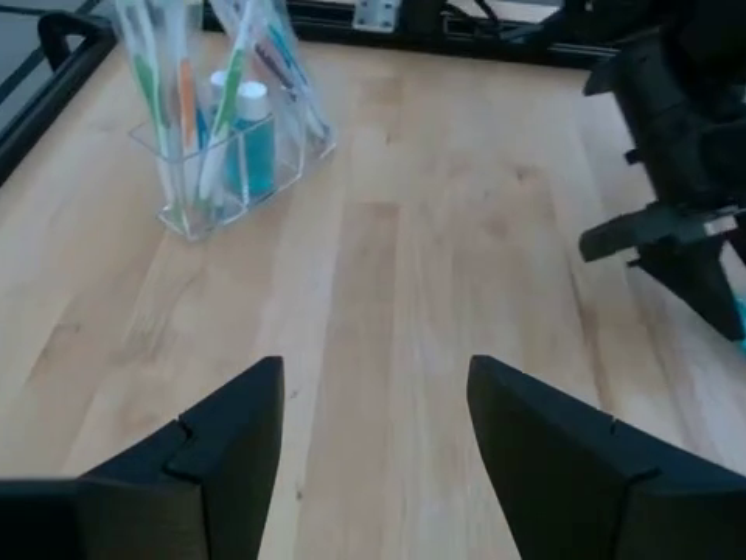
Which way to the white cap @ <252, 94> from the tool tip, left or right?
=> Left.
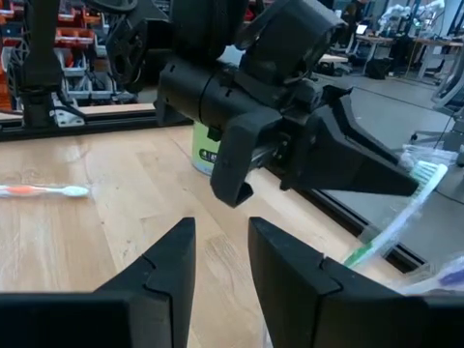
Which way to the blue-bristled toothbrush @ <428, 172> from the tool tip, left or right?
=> Right.
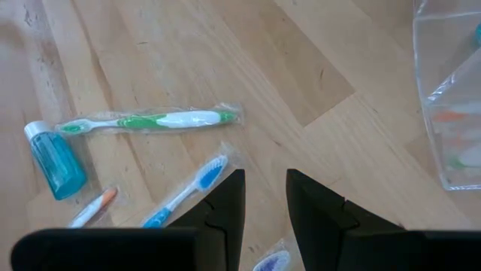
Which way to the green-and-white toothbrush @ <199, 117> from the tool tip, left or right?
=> Left.
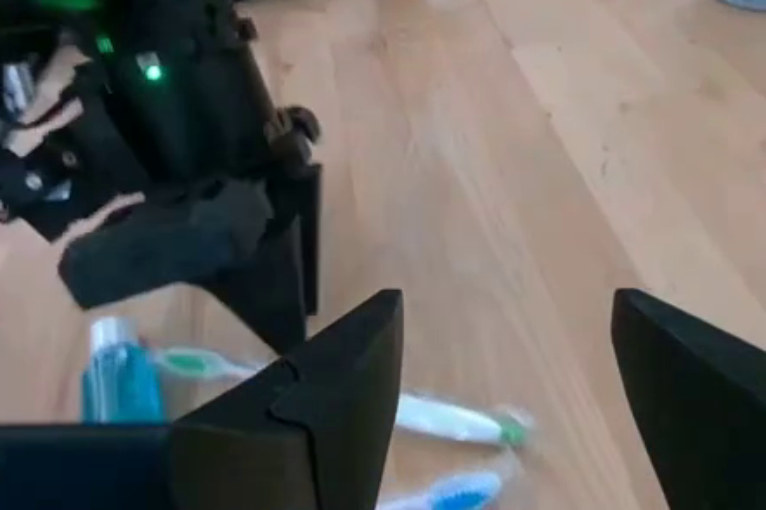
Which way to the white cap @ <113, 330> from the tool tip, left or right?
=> Left.
